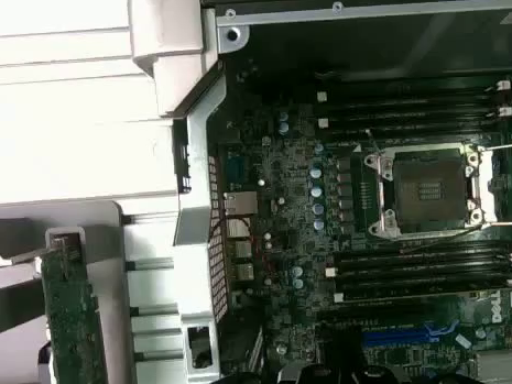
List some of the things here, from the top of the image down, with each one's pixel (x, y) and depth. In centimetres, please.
- black RAM slot: [337, 100]; 34.4 cm
- black RAM slot: [455, 112]; 34.9 cm
- black RAM slot: [387, 120]; 34.9 cm
- black RAM slot: [456, 128]; 35.0 cm
- metal CPU socket: [432, 189]; 35.1 cm
- black RAM slot: [443, 251]; 35.3 cm
- black RAM slot: [449, 260]; 35.3 cm
- black RAM slot: [469, 266]; 35.3 cm
- black RAM slot: [471, 274]; 35.3 cm
- black RAM slot: [497, 283]; 34.5 cm
- blue PCIe slot: [426, 333]; 35.0 cm

